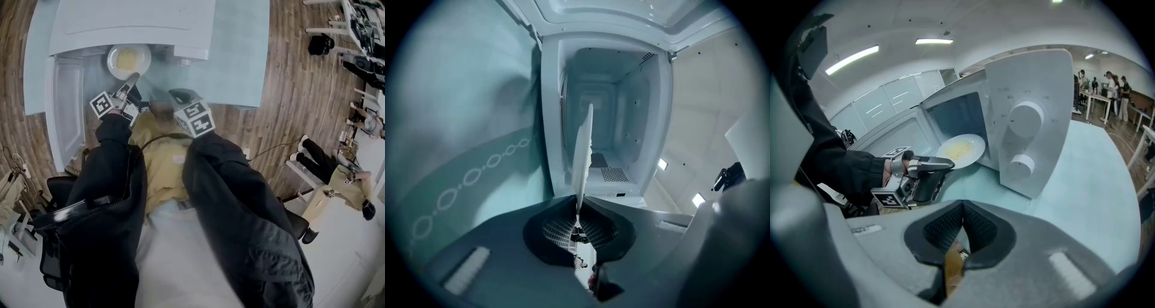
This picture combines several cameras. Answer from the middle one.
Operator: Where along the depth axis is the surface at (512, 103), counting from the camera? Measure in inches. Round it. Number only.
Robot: 4
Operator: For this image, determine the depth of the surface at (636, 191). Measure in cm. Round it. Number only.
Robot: 20
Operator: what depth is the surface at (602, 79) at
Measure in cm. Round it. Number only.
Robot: 29
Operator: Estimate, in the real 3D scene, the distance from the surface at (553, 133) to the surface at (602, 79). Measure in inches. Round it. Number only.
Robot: 12
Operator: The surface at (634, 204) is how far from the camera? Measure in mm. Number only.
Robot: 187
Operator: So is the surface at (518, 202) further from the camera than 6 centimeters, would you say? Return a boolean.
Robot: True
